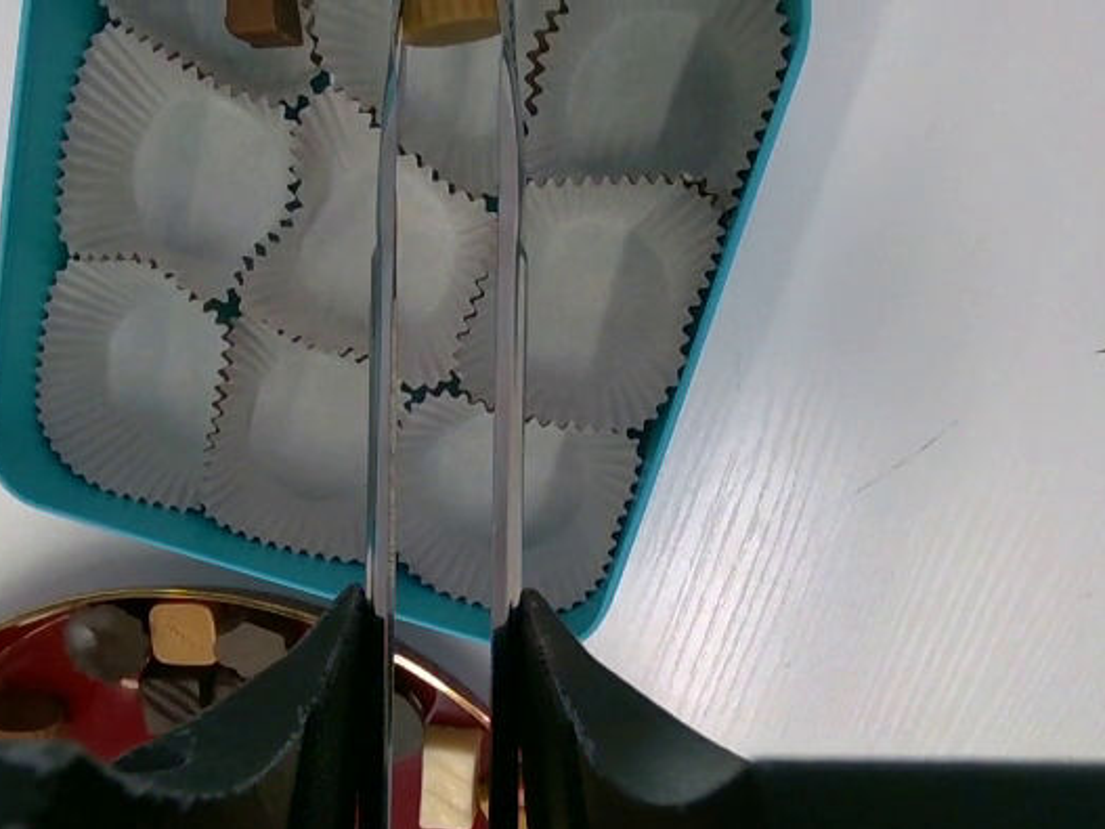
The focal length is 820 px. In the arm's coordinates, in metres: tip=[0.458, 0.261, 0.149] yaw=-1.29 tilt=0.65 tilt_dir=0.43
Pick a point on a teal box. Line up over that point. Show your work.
Teal box: pixel (28, 282)
Going straight down, the gripper lands at: (492, 473)
Error right in the picture: about -0.127 m
Error up in the picture: about 0.060 m
Picture right, in the arm's axes = (cos(yaw), sin(yaw)) = (cos(-1.29), sin(-1.29)) = (0.277, -0.961)
Picture up, in the arm's axes = (-sin(yaw), cos(yaw)) = (0.961, 0.277)
Move = error right * picture right + error up * picture up = -0.127 * (0.277, -0.961) + 0.060 * (0.961, 0.277) = (0.022, 0.139) m
Goal = tip + move = (0.458, 0.261) + (0.022, 0.139) = (0.480, 0.400) m
Length of the move = sqrt(0.022^2 + 0.139^2) = 0.141 m
Lined up before the move (within 0.02 m)? 0.141 >= 0.02, so no
